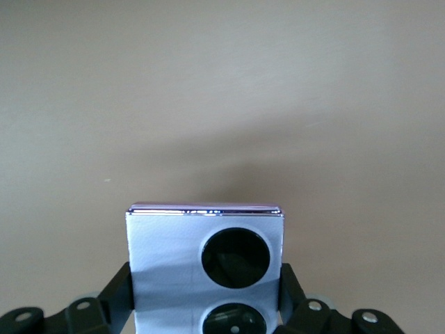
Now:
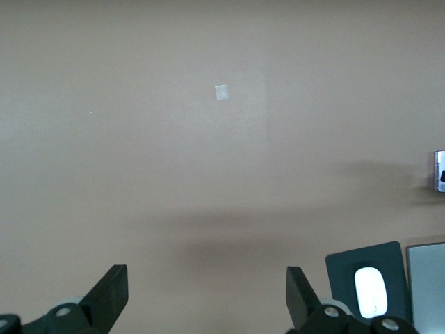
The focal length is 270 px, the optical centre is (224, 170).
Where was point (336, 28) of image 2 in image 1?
out of view
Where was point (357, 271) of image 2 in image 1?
out of view
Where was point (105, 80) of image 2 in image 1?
[115, 126]
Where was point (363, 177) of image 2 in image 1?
out of view
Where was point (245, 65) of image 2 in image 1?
[350, 55]
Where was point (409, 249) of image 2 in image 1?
out of view
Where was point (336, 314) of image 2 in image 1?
on the gripper
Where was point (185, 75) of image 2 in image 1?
[245, 94]
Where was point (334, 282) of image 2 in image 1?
out of view
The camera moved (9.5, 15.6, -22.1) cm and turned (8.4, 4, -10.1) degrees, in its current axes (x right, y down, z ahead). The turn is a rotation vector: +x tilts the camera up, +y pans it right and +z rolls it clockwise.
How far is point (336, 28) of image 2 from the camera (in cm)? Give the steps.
In image 1: out of view, so can't triangulate
Estimated depth ≈ 54.0 cm
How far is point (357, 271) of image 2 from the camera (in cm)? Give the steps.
In image 1: out of view, so can't triangulate
Estimated depth ≈ 56.8 cm
